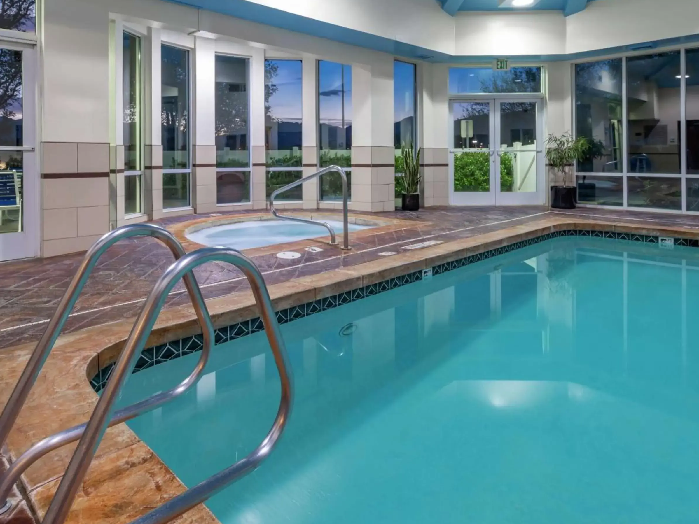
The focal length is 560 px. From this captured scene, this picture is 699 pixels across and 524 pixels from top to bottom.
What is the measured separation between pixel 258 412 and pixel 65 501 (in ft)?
5.85

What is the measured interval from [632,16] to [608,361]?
769 centimetres

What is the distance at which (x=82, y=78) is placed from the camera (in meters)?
5.63

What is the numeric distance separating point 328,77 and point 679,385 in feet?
29.1

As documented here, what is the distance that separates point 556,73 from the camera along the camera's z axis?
1090 centimetres

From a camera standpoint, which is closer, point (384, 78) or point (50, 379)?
point (50, 379)

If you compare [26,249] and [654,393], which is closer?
[654,393]

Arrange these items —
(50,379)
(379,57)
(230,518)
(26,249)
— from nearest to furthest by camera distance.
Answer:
(230,518), (50,379), (26,249), (379,57)

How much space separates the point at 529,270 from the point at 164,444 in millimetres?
4821

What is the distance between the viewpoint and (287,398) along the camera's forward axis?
1.76m

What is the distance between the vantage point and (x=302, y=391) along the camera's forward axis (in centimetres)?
320

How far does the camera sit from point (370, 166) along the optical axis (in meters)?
9.60

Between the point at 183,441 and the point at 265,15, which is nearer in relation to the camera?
the point at 183,441

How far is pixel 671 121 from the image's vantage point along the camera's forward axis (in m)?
9.73

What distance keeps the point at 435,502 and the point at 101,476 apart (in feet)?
4.00

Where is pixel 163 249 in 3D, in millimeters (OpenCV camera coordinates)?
(-2033, -135, 6091)

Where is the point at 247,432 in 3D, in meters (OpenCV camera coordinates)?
(-0.49, 0.82, 2.71)

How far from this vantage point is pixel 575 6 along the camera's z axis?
9.58 m

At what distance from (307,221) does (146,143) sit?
13.1 feet

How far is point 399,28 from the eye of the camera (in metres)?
8.64

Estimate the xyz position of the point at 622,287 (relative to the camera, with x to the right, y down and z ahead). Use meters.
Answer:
(2.69, 0.25, 5.62)

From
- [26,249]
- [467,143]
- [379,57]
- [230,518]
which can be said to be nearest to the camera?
[230,518]

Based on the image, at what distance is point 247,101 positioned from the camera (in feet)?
34.3
